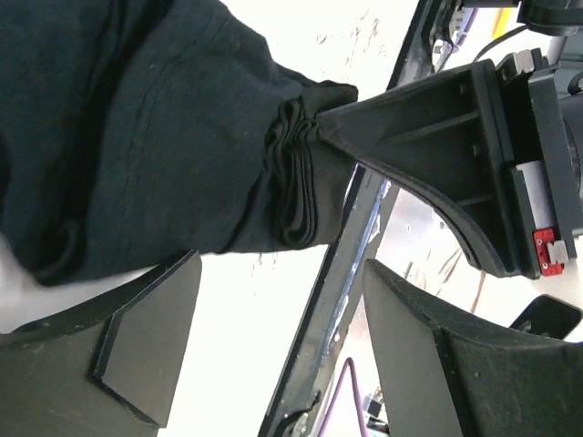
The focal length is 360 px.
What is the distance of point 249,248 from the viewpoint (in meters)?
0.186

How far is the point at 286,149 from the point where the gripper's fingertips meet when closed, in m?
0.061

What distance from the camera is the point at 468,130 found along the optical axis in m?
0.170

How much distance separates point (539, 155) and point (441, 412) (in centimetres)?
12.8

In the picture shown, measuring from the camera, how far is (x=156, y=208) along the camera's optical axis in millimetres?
130

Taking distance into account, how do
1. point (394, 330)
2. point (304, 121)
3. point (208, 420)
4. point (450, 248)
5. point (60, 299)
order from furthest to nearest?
point (450, 248), point (208, 420), point (304, 121), point (60, 299), point (394, 330)

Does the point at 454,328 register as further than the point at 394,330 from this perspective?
No

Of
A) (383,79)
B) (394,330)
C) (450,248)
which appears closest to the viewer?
(394,330)

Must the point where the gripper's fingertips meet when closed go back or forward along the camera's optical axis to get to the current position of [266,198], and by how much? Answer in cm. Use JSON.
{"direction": "forward", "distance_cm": 2.9}

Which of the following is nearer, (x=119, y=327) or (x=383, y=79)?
(x=119, y=327)

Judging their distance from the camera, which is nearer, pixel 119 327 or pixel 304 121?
pixel 119 327

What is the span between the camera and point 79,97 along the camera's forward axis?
0.104 m

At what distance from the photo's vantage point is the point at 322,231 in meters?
0.196

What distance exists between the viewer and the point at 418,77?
1.250ft

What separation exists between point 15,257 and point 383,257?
1.418 ft

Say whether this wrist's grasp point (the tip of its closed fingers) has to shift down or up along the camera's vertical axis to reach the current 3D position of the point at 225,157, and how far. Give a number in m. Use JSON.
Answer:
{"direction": "up", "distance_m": 0.046}

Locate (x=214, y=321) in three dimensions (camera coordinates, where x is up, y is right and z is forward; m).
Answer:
(-0.057, -0.045, 0.203)

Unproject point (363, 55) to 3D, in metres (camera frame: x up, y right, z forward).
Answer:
(0.122, 0.051, 0.260)

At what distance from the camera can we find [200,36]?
0.122m

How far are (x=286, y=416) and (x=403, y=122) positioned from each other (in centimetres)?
31.1

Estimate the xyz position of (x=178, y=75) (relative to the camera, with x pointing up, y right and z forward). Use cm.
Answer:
(5.0, -3.9, 12.0)

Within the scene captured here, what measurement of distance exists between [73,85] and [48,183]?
0.030m

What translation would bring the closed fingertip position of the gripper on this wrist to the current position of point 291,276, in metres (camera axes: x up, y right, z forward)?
(-0.022, 0.005, 0.122)

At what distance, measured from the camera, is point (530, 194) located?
0.152 metres

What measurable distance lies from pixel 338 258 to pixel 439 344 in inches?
11.19

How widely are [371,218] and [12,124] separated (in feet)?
1.116

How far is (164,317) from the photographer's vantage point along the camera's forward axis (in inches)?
3.95
